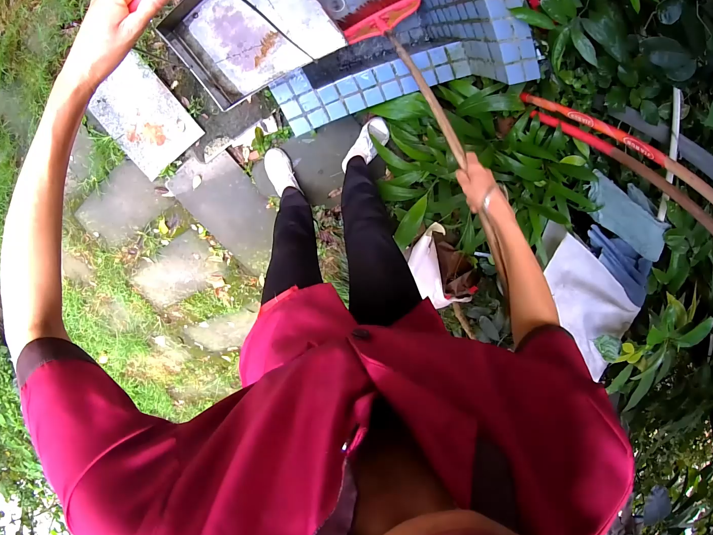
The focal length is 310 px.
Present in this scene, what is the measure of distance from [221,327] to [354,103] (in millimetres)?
1442

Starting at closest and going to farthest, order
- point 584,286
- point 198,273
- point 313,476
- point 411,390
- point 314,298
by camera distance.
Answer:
point 313,476 < point 411,390 < point 314,298 < point 584,286 < point 198,273

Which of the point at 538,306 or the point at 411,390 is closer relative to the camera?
the point at 411,390

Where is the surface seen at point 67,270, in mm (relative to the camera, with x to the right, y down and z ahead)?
(-1783, 27, 1311)

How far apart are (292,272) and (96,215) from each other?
122.5 cm

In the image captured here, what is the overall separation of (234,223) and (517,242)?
3.592ft

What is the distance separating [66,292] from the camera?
4.270 feet

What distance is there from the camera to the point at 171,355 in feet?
6.09

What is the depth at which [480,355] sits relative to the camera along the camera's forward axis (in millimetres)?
252

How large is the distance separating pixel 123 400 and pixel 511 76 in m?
0.78

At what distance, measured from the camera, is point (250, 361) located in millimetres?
477

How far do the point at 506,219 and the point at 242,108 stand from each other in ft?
3.07

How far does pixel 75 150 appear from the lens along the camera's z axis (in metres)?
0.90

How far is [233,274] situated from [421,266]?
35.01 inches

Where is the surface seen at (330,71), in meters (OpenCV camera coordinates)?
(-0.065, -0.613, 0.831)

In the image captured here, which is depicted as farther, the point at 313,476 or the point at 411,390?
the point at 411,390

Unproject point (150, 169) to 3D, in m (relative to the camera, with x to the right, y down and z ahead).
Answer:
(-0.826, -0.403, 1.011)

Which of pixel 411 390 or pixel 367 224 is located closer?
pixel 411 390

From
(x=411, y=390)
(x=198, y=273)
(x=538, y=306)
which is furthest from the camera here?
(x=198, y=273)

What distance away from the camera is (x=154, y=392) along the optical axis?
206.1 centimetres

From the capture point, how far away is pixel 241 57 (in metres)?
0.58

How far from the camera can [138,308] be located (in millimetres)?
1480

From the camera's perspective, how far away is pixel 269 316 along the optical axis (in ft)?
1.69
